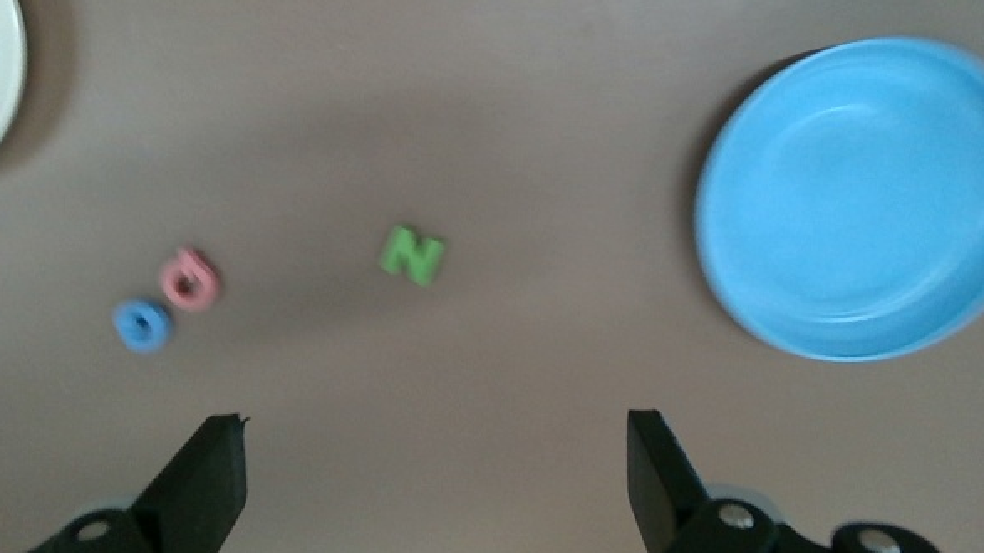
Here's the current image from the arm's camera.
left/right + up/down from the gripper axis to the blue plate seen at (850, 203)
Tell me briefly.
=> Roughly 24.4 centimeters right and 2.2 centimeters up.
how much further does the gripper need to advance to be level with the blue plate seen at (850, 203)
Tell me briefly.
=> 23.8 centimeters ahead.
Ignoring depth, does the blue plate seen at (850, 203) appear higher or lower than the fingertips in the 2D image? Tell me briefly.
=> In the 2D image, the blue plate seen at (850, 203) appears higher than the fingertips.
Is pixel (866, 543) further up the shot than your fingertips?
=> No.
